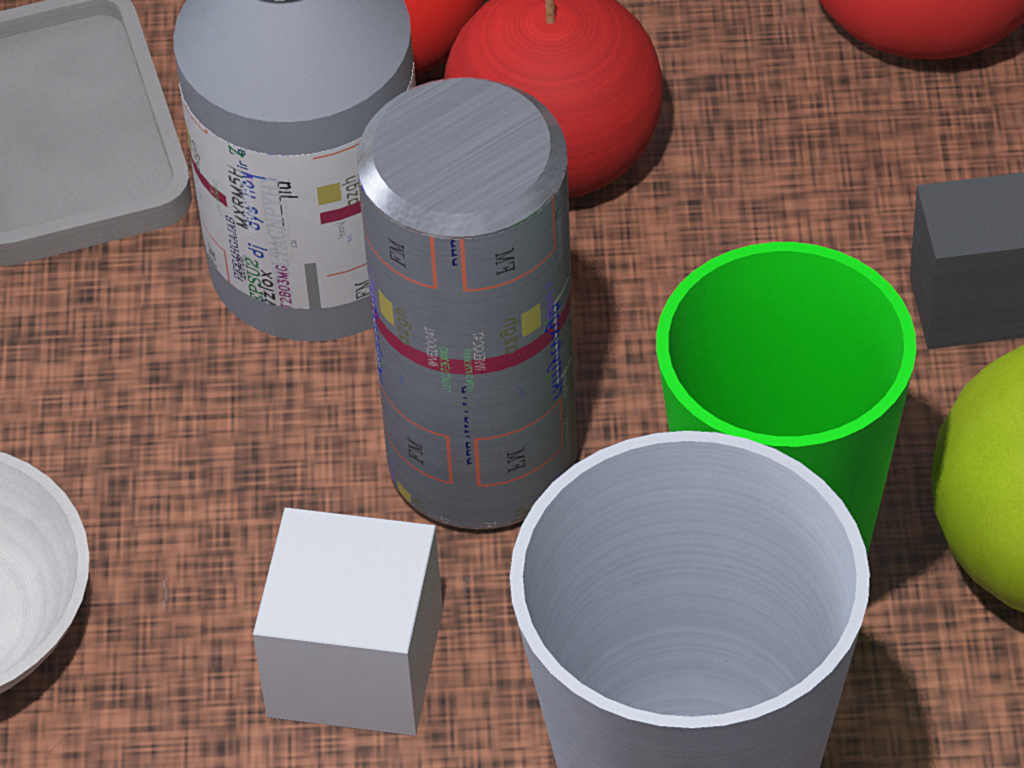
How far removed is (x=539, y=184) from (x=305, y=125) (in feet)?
0.308

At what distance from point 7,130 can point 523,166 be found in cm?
24.4

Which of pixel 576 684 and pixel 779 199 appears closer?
pixel 576 684

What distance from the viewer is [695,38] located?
1.129 meters

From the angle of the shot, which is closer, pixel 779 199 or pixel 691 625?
pixel 691 625

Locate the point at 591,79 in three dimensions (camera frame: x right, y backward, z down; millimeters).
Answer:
(23, -1049, -86)

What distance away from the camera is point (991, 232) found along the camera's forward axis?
102.6cm

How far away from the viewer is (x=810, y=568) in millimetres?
909

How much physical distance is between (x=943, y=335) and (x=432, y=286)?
0.603 ft

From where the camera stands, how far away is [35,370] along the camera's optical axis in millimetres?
1060

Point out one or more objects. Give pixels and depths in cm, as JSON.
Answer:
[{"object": "cube", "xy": [349, 621], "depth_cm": 95.5}]

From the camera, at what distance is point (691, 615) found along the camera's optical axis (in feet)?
3.106

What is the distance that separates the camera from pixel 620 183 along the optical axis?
1.095m

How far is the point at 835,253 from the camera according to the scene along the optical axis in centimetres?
94.3

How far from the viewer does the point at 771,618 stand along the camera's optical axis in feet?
3.067

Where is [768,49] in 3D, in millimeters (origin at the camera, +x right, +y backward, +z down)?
(78, -1126, -102)

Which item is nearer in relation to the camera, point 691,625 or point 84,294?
point 691,625

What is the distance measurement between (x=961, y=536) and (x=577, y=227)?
17.6cm
